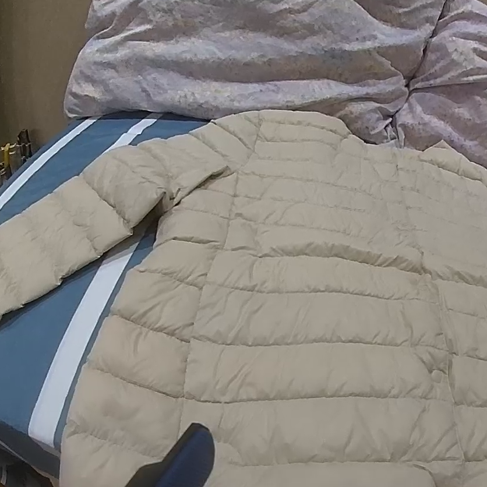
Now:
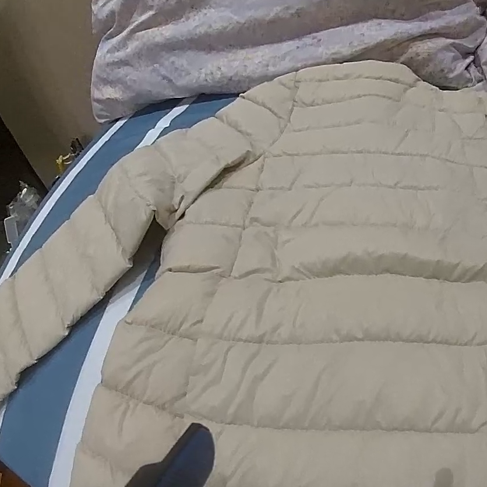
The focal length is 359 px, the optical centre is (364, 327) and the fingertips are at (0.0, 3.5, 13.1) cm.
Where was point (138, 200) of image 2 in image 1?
[147, 183]
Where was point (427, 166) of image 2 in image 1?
[357, 197]
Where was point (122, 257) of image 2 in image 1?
[124, 226]
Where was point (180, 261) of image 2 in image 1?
[184, 233]
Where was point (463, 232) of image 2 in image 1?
[382, 240]
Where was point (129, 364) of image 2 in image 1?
[146, 298]
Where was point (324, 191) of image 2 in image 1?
[287, 204]
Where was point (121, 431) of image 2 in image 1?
[136, 350]
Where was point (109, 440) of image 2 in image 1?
[123, 357]
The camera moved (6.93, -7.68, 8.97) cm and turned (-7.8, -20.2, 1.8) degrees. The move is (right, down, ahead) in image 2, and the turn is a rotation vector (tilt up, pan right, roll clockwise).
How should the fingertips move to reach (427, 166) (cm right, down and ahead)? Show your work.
Match in image 1: (357, 197)
Lens distortion: too large to triangulate
Depth by eye ≈ 27.0 cm
Right of the camera ≈ 5.2 cm
Down from the camera ≈ -13.2 cm
From the fingertips = (right, down, depth) - fingertips = (5.2, -13.2, 27.0) - (0.0, 3.5, 13.1) = (5.2, -16.7, 13.9) cm
Would the fingertips close on that exact spot? no
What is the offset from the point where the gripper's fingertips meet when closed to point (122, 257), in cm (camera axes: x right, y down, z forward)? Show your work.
Match in image 1: (124, 226)
Lens distortion: large, but it has little effect on this depth
With the camera's turn undone = (124, 226) rotated by (7.8, 20.2, -1.8) degrees = (268, 195)
Parallax in x = 268 - 122 = 146 px
Pixels from centre = 268 - 364 = -96 px
Depth = (focal length × move right - pixels from centre × move ahead) / parallax = (359 × 6.93 - (-96) × 8.97) / 146 = (2487.87 - (-861.12)) / 146 = 3348.99 / 146 = 22.9 cm
Right of the camera ≈ -18.8 cm
Down from the camera ≈ -5.5 cm
From the fingertips = (right, down, depth) - fingertips = (-18.8, -5.5, 22.9) - (0.0, 3.5, 13.1) = (-18.8, -9.0, 9.8) cm
Would the fingertips close on that exact spot? no
